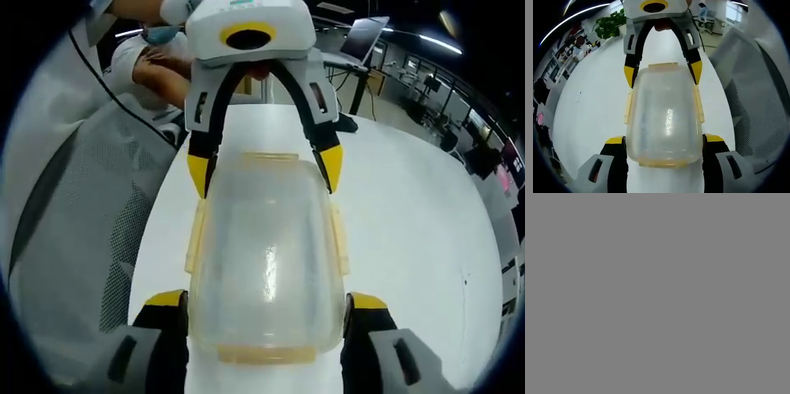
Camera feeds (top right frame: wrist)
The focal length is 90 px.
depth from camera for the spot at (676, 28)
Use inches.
Depth: 3.9 inches.
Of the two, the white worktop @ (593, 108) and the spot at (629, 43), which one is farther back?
The white worktop @ (593, 108), by depth.
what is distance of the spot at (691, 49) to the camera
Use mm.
About 117 millimeters.
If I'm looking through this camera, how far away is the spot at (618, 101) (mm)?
About 224 millimeters from the camera.
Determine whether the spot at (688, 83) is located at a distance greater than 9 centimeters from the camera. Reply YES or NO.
YES
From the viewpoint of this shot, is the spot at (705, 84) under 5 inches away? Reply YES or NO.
NO
